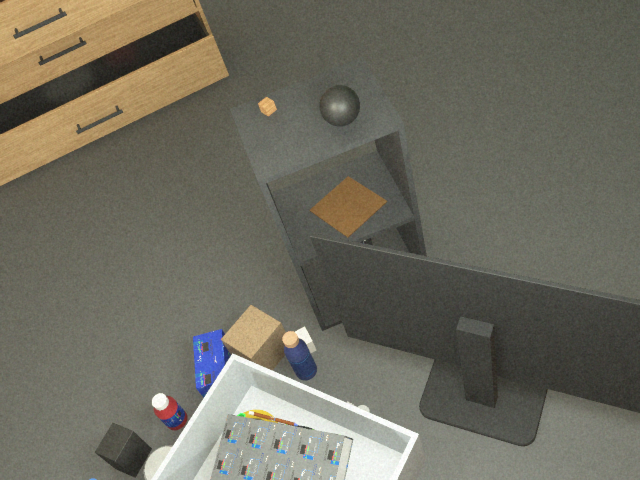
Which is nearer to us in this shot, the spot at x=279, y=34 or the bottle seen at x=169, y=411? The bottle seen at x=169, y=411.
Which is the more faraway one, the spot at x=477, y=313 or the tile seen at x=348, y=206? The tile seen at x=348, y=206.
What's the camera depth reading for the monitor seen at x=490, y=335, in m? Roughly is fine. 1.1 meters.
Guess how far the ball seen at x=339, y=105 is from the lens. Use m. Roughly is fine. 1.1 meters.
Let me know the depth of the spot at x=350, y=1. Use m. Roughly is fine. 2.2 meters.
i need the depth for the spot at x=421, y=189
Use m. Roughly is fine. 1.7 meters.
